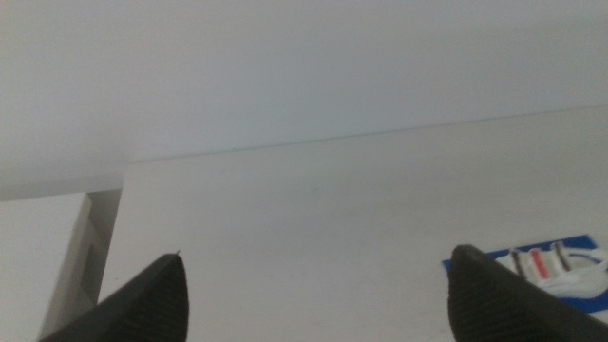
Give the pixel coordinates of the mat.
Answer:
(588, 305)

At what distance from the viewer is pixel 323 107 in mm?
679

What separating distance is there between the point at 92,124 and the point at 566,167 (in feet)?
2.323

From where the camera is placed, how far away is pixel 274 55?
60.7cm

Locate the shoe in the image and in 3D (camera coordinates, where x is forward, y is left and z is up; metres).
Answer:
(560, 271), at (0.500, -0.292, -0.114)

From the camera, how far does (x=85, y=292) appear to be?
1.927ft

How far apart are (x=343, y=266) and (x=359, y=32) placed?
320 mm

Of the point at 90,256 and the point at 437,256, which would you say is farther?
the point at 90,256

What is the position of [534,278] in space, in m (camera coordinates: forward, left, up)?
(0.495, -0.259, -0.121)

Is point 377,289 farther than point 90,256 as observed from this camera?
No

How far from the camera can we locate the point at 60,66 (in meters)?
0.585

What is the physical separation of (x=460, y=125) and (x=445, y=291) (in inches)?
13.01

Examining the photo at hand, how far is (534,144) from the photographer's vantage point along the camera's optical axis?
0.677 m

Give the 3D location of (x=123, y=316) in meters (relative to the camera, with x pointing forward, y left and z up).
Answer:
(0.083, 0.036, -0.028)

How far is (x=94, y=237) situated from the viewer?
0.654m

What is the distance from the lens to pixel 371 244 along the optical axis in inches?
21.91

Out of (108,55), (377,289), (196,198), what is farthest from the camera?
(196,198)

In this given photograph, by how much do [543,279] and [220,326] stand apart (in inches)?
14.62

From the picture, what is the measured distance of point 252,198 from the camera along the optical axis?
63.7 centimetres
